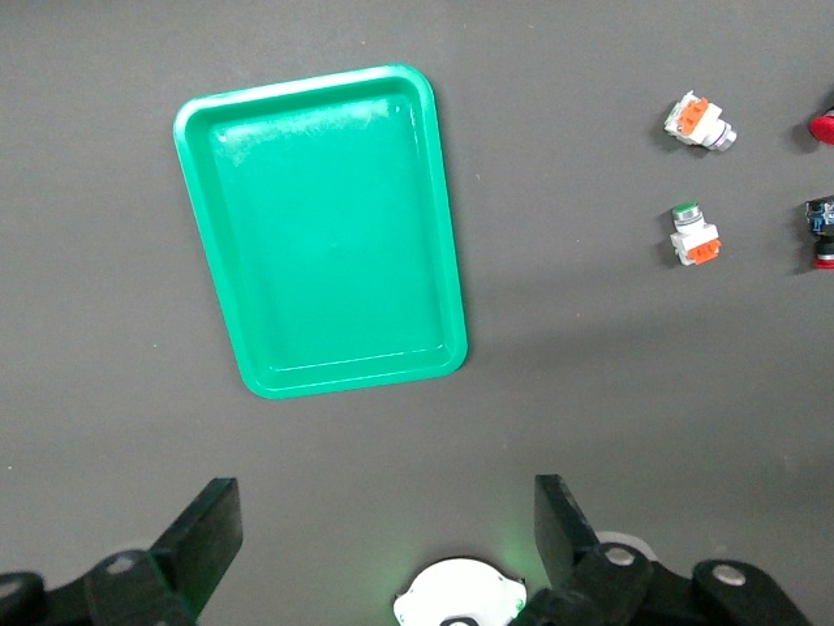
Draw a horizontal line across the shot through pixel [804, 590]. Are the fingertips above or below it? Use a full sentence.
In the shot, the fingertips are above pixel [804, 590].

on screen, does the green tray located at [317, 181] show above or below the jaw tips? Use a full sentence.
In the image, the green tray located at [317, 181] is above the jaw tips.

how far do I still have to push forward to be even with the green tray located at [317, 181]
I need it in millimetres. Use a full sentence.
For the fingertips to be even with the green tray located at [317, 181], the arm must advance 394 mm.

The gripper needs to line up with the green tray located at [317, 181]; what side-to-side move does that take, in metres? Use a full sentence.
To line the gripper up with the green tray located at [317, 181], it needs to move 0.10 m to the left.

